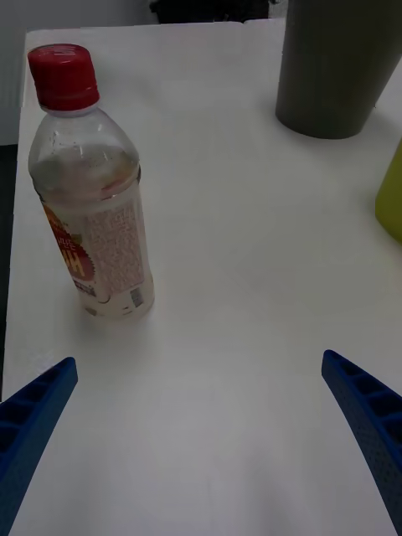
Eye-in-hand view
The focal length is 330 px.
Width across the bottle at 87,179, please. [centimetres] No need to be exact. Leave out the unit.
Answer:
6
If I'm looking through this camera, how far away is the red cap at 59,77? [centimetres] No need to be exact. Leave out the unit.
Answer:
16
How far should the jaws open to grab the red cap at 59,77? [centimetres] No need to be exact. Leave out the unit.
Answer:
3
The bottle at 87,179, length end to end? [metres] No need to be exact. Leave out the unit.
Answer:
0.20
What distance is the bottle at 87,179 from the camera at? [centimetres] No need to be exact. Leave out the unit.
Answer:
18
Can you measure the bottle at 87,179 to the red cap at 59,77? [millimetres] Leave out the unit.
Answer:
50
